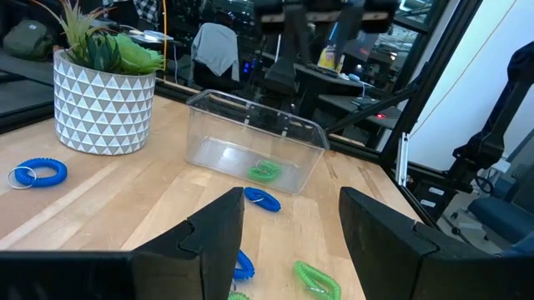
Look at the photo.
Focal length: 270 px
<question>Suppose you tipped the photo onto its side so its top edge faced right. Which of the blue coil at <259, 196> or the potted plant at <106, 67> would sit nearer the left edge?</question>
<answer>the blue coil</answer>
<question>Tallying items from right to left across the image, does the potted plant at <106, 67> get tallied before the blue coil at <259, 196>?</question>
<answer>no</answer>
<question>Which way should the camera pan to push the white patterned pot at <103, 100> further from the centre of the view, left or right?</question>
<answer>right</answer>
<question>If the wrist camera were rolled a full turn about its viewing axis before the shot, which side of the potted plant at <106, 67> would the blue coil at <259, 196> appear on, right or left?</question>
<answer>right</answer>
